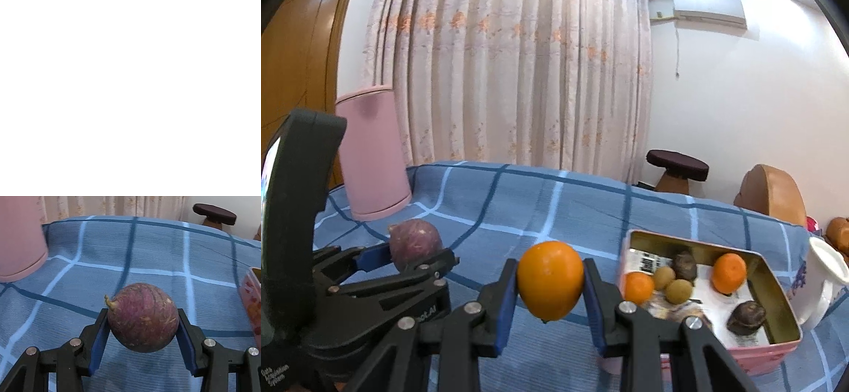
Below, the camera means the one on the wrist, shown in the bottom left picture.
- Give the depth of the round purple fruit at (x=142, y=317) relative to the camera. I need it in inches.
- It's about 3.3 inches away.
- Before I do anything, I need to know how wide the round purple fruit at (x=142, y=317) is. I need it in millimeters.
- About 43 millimeters.
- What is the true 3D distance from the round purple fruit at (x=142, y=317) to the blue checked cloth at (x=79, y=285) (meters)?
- Just about 0.168 meters.
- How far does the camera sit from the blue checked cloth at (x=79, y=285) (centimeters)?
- Looks like 22.2 centimeters.
